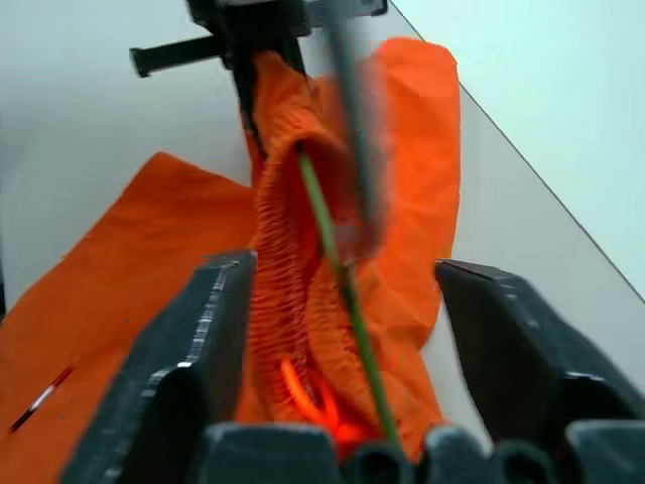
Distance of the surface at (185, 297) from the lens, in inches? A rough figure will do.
3 in
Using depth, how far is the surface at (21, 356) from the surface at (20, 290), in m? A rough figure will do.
0.04 m
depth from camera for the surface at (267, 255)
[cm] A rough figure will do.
13 cm
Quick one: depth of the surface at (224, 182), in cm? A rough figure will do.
26 cm
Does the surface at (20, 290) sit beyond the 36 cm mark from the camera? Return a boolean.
false
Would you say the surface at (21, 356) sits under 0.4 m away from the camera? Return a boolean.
true
